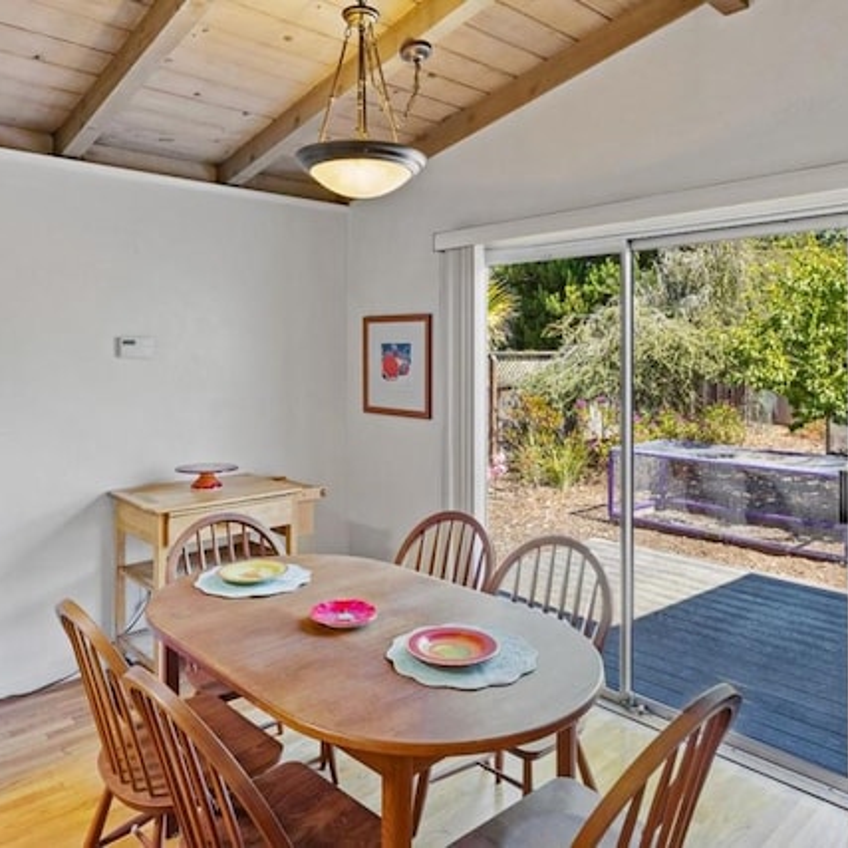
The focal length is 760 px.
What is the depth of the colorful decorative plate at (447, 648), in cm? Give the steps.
Edge pixels: (407, 646), (498, 646)
Physical size ≈ 22.1 cm
Size in the image = 498 − 407 = 91 px
Depth = focal length × physical size ÷ size in the image = 760 × 22.1 ÷ 91 = 184.6 cm
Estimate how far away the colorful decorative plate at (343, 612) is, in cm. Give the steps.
Edge pixels: (309, 614), (377, 614)
Physical size ≈ 18.5 cm
Size in the image = 377 − 309 = 68 px
Depth = focal length × physical size ÷ size in the image = 760 × 18.5 ÷ 68 = 206.8 cm
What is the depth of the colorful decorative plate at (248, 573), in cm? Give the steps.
Edge pixels: (220, 578), (286, 565)
Physical size ≈ 21.3 cm
Size in the image = √((286 − 220)² + (578 − 565)²) = 67 px
Depth = focal length × physical size ÷ size in the image = 760 × 21.3 ÷ 67 = 241.6 cm
